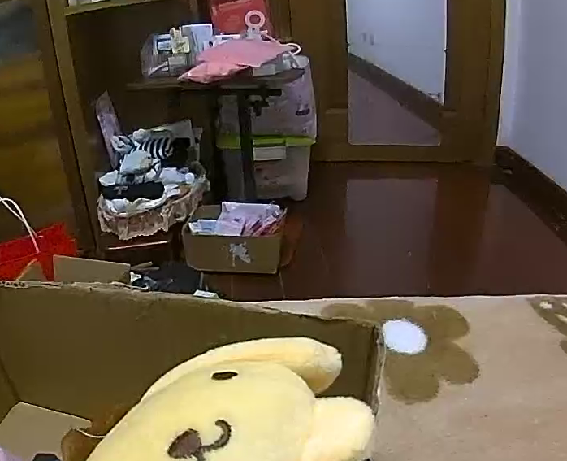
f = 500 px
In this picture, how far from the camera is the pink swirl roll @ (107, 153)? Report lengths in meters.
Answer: The camera can't see the pink swirl roll from here.
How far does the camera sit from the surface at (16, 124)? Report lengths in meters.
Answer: 1.24 m
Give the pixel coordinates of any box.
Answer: (123, 332)
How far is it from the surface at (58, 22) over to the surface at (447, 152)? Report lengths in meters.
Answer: 1.53 m
